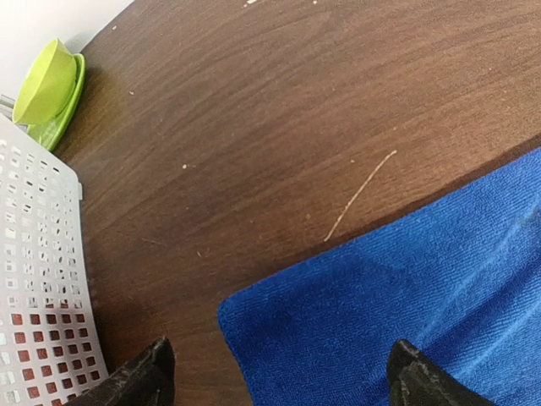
Comparing the lime-green bowl near (x=47, y=88) with the royal blue towel near (x=445, y=278), the object closer to the gripper's fingertips is the royal blue towel.
The horizontal direction the royal blue towel near (x=445, y=278) must move in the image to reach the white perforated basket near (x=51, y=359) is left.
With the white perforated basket near (x=51, y=359) as reference, camera depth of the lime-green bowl near (x=47, y=88): farther.
the on-screen vertical direction for getting the lime-green bowl near (x=47, y=88) to the white perforated basket near (x=51, y=359) is down
